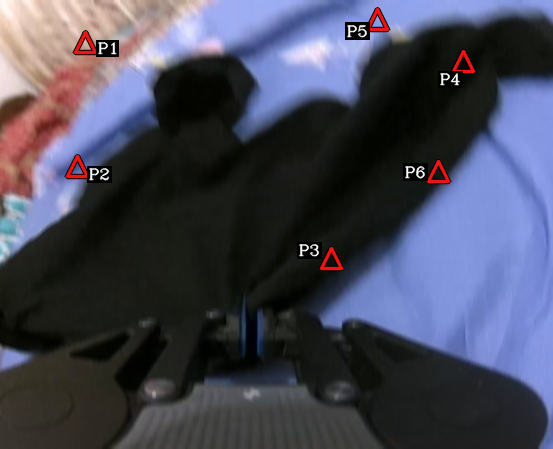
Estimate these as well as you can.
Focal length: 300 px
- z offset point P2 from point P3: 55.0 centimeters
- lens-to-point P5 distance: 39.4 centimeters
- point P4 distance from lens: 18.2 centimeters
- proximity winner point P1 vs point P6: Point P6
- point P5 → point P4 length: 29.6 centimeters
